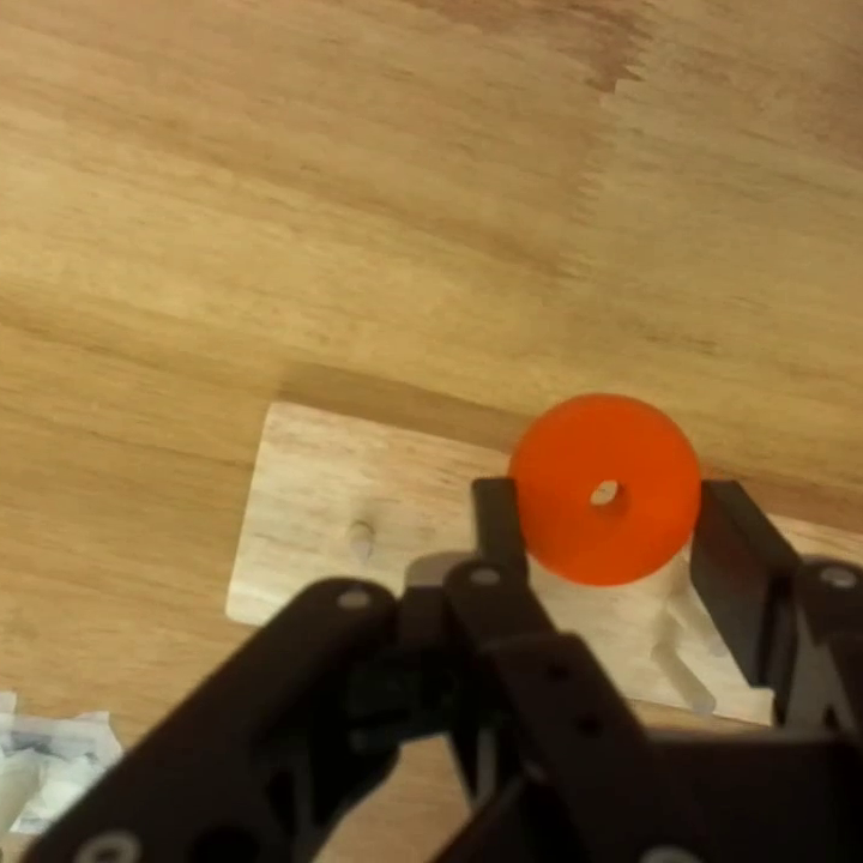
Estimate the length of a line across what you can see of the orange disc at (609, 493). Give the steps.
Real size ≈ 3.6 cm
Edges: (587, 394), (629, 581)
Apparent size = √((629 - 587)² + (581 - 394)²) = 192 px
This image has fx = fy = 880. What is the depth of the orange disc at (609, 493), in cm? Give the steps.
Depth = focal length × real size / apparent size = 880 × 3.6 / 192 = 16.5 cm
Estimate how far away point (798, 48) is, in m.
0.21
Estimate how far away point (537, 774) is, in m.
0.08
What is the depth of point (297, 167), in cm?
20.4
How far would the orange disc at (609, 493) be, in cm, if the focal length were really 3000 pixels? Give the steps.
Depth = focal length × real size / apparent size = 3000 × 3.6 / 192 = 56.2 cm
